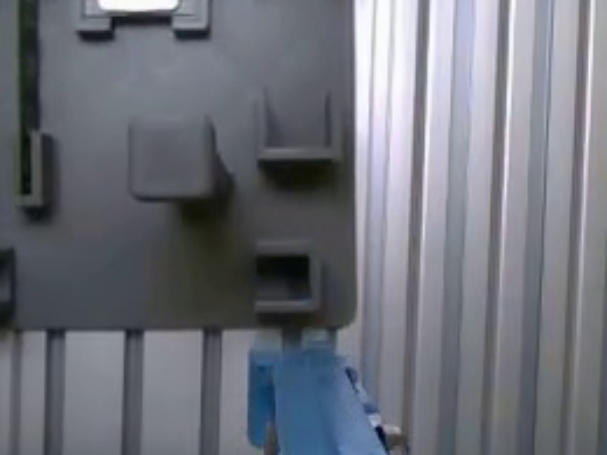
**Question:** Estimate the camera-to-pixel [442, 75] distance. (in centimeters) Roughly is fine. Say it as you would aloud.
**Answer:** forty-seven centimetres

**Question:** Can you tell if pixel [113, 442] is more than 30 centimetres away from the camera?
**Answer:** yes

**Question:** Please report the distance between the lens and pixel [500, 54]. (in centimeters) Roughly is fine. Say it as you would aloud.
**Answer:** forty-seven centimetres

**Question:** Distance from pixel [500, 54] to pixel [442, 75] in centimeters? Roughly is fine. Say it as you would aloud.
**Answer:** three centimetres

